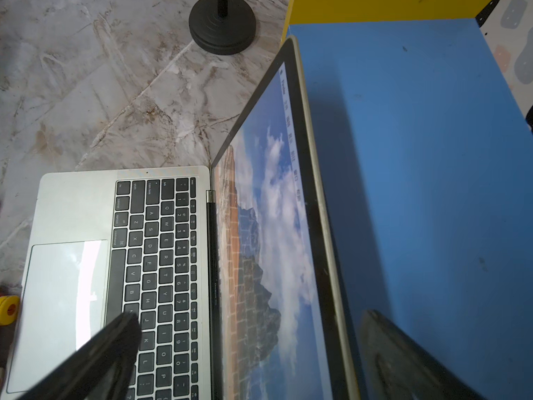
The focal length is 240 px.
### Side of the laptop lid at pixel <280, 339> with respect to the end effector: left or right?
Right.

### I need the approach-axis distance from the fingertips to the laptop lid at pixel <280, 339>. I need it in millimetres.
24 millimetres.

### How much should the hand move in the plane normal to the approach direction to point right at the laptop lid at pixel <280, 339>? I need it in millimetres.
16 millimetres to the right / 47 millimetres down.

